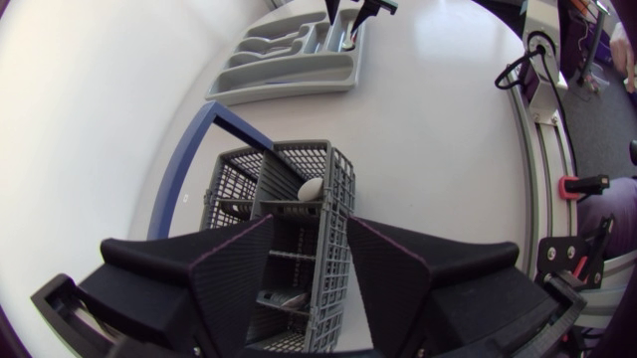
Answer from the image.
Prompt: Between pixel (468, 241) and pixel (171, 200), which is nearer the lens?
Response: pixel (171, 200)

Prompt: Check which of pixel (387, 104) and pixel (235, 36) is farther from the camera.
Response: pixel (235, 36)

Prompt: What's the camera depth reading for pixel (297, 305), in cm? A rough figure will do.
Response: 16 cm

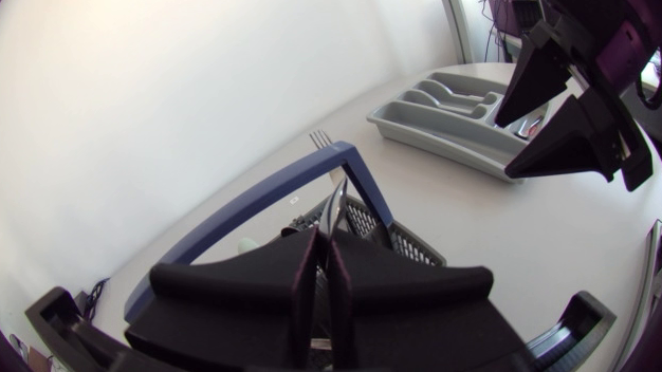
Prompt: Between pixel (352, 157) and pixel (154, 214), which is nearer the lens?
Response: pixel (352, 157)

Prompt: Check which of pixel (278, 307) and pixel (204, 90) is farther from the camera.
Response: pixel (204, 90)

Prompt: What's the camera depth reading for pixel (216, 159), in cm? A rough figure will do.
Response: 63 cm

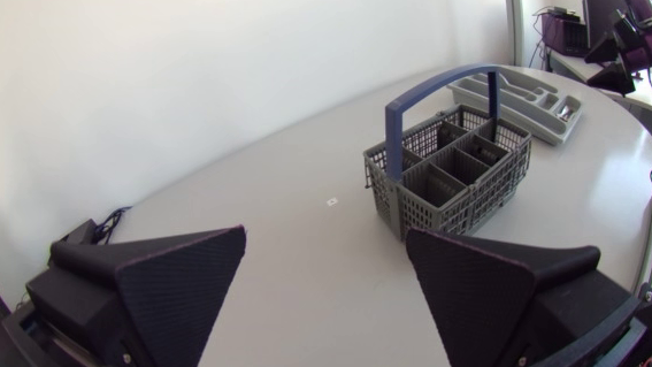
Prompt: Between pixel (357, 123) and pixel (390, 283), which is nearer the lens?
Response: pixel (390, 283)

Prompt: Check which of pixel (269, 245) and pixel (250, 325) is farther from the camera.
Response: pixel (269, 245)

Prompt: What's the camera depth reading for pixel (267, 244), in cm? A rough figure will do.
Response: 43 cm

